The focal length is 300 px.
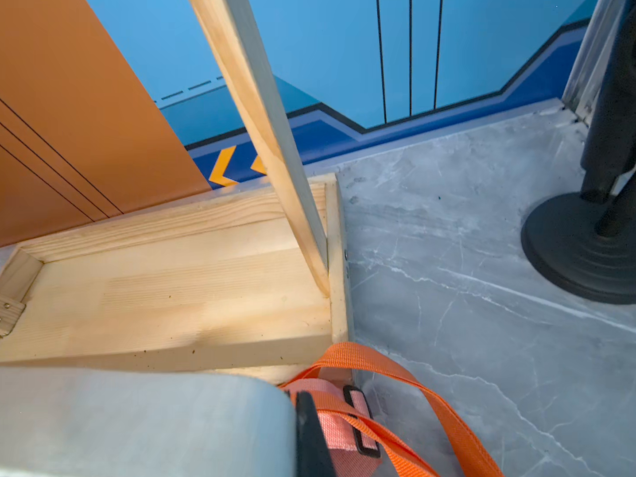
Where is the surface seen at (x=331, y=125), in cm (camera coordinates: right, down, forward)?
(1.8, -16.7, 47.5)

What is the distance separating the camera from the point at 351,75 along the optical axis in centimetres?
42.1

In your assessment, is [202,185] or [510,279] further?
[202,185]

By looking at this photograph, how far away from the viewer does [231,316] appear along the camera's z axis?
1.174 feet

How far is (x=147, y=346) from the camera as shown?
1.180 feet

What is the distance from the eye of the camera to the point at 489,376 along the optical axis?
10.74 inches

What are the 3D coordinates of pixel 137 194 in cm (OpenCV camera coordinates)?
(-34.3, -7.8, 53.7)

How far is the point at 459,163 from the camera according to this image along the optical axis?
41.7 cm

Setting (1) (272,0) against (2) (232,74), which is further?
(1) (272,0)

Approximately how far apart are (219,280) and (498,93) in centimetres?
47.6

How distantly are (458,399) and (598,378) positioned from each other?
0.349 feet

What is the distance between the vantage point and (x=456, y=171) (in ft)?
1.353

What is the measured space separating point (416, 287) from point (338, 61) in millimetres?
291

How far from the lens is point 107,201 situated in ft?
1.783

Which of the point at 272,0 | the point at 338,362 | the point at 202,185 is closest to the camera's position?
the point at 338,362

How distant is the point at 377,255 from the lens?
0.365m

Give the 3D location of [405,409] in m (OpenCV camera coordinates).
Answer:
(0.076, 0.141, 0.271)

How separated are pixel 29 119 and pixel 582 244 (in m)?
0.709

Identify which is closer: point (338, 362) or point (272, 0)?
point (338, 362)

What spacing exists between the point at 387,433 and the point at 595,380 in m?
0.190

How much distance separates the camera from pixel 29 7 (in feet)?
1.037

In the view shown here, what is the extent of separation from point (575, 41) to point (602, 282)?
31.8 centimetres

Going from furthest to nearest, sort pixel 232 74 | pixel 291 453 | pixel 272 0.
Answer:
1. pixel 272 0
2. pixel 232 74
3. pixel 291 453
